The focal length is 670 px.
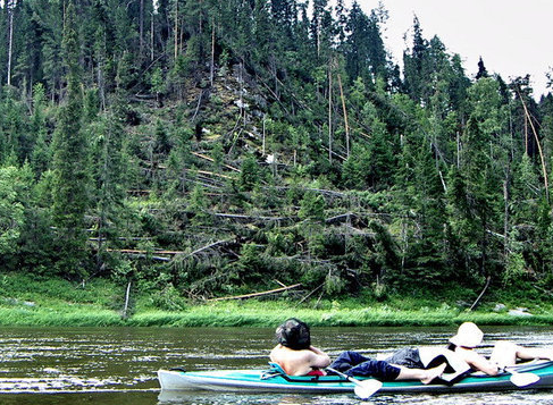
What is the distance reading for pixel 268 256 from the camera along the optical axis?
48479 millimetres

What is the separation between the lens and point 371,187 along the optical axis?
66249 mm

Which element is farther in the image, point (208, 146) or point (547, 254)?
point (208, 146)

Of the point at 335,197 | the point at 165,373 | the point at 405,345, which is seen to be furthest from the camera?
the point at 335,197

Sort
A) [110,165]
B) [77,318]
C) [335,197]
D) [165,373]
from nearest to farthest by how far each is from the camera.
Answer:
1. [165,373]
2. [77,318]
3. [110,165]
4. [335,197]

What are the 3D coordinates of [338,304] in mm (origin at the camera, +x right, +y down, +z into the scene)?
(4209, 6918, 45923)

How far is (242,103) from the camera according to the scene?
73.4m

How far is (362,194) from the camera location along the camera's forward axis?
6056cm

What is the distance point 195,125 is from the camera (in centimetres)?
7064

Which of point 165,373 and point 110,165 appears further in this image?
point 110,165

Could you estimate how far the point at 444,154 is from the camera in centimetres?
8072

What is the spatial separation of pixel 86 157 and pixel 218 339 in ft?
91.9

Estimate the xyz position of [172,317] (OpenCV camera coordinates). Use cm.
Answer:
(-576, 632, 3684)

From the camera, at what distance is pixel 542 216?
5851 centimetres

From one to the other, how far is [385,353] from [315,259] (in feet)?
94.3

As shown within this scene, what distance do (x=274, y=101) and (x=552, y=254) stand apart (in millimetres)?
34248

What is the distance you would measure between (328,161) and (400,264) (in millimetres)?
20090

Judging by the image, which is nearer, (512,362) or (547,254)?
(512,362)

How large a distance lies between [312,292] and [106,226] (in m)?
15.5

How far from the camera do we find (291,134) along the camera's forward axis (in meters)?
69.2

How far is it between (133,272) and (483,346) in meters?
28.1

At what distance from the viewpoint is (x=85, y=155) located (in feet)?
164

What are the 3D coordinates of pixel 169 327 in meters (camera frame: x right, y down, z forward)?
(-5.64, 6.60, 35.31)
